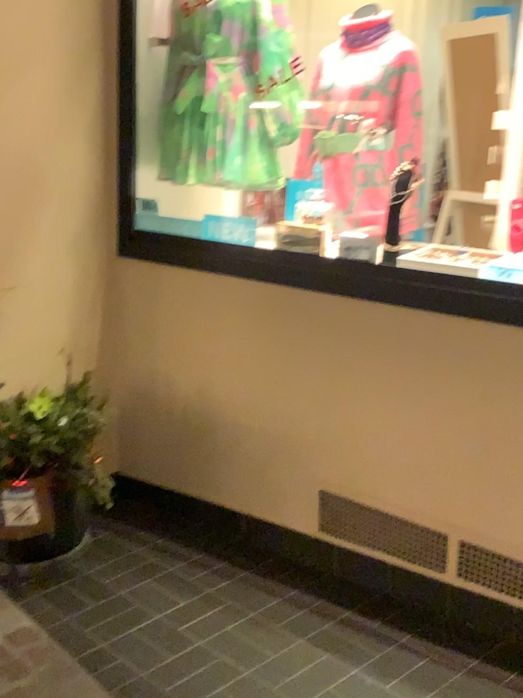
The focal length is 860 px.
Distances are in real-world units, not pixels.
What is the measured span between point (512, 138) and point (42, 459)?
76.4 inches

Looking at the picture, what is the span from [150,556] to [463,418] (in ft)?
4.00

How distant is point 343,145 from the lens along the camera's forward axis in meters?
3.09

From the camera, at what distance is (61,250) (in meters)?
3.15

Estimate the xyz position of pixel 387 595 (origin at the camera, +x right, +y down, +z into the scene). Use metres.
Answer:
(0.38, 0.74, 2.57)

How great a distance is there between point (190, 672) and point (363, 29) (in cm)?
224

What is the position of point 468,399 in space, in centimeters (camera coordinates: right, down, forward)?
(56, 14, 234)

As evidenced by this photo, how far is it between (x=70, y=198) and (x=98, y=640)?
61.7 inches

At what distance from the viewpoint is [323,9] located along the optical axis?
3.85m

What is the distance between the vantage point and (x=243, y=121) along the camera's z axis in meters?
2.98

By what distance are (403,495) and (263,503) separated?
582mm

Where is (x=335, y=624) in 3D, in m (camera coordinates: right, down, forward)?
(0.21, 0.80, 2.50)

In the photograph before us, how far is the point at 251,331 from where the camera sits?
9.23ft

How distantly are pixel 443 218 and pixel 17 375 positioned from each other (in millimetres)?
1982

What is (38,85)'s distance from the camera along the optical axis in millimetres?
2962

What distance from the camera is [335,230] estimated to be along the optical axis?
3.11m

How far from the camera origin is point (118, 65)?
3096 millimetres

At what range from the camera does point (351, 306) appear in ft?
8.34
